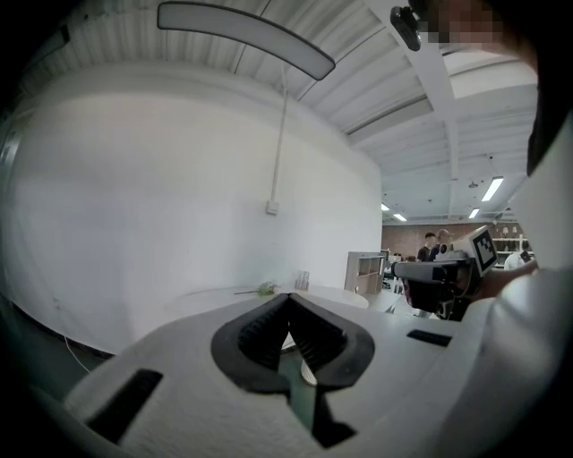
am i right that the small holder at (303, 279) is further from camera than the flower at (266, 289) yes
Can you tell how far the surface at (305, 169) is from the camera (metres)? I'd say 1.181 metres.
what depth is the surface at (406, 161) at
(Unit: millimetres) Looks like 1836 millimetres.
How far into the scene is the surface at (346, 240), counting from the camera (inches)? Approximately 58.7 inches.
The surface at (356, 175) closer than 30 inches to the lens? no
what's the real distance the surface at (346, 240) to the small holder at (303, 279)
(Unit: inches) Roughly 31.4 inches.
